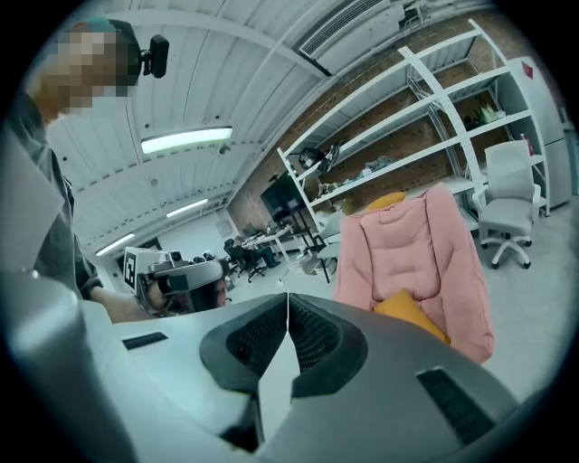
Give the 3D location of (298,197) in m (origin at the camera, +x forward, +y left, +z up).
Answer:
(2.478, -0.160, 0.582)

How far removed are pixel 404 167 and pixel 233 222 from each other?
5.79 metres

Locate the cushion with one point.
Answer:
(412,312)

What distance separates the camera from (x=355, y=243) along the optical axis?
75.4 cm

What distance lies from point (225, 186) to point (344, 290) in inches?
194.23

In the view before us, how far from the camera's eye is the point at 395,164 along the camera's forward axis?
3.581 ft

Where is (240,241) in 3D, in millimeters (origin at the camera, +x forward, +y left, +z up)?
(3206, 1216, -310)

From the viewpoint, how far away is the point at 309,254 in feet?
8.34

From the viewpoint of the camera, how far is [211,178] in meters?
3.47

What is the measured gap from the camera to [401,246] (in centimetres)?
62.5

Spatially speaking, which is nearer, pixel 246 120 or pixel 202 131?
pixel 202 131

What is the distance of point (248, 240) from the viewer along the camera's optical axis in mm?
4250

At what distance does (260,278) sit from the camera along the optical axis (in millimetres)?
3255

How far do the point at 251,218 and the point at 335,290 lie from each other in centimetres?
454.7

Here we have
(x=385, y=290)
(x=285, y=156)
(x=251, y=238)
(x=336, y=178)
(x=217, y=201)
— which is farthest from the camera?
(x=217, y=201)

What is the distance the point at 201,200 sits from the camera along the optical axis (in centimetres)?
361.6

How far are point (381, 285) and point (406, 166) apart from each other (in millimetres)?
1788

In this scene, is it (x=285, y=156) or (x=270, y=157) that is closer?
(x=285, y=156)
